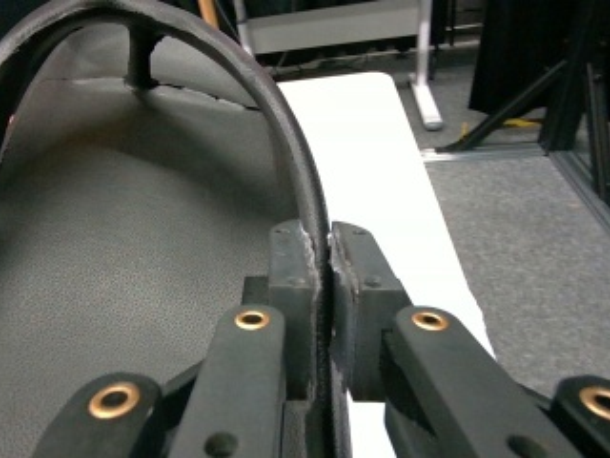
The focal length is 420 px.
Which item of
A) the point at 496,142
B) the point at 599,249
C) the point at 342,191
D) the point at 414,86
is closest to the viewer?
the point at 342,191

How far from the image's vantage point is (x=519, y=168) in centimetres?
134.7

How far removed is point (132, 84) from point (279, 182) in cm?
8.2

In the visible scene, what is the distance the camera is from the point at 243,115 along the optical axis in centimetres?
17.0

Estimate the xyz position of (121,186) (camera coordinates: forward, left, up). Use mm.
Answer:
(160, 73, 17)

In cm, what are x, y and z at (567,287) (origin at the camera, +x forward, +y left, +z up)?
(99.0, -60.5, -13.5)

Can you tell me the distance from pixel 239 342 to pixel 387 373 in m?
0.028

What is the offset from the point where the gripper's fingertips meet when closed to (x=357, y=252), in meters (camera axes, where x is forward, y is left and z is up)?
(-0.022, -0.009, 0.001)

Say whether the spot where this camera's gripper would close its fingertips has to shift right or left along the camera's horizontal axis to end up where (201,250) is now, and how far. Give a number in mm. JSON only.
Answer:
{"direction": "left", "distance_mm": 39}

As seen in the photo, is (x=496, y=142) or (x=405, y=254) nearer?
(x=405, y=254)

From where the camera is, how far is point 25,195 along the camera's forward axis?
157 mm

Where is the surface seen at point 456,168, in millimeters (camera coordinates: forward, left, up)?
(1386, -495, 197)

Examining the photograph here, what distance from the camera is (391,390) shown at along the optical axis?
0.074 m

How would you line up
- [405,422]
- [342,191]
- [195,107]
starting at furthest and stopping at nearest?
[342,191] > [195,107] > [405,422]

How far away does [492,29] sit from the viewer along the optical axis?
1333mm

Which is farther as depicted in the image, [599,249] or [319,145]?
[599,249]

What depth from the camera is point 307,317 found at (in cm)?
7.8

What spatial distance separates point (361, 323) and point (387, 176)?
0.250 meters

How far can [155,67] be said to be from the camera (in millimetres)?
175

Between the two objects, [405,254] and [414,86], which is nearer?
[405,254]

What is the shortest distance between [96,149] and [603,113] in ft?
4.629

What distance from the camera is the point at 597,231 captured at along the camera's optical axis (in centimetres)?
110.5

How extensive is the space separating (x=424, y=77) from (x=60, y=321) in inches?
76.41

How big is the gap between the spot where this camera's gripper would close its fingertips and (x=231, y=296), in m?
0.037

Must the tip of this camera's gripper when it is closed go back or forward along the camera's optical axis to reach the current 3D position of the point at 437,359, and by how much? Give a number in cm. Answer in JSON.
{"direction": "back", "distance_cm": 5.1}

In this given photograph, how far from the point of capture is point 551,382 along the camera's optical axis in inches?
32.71
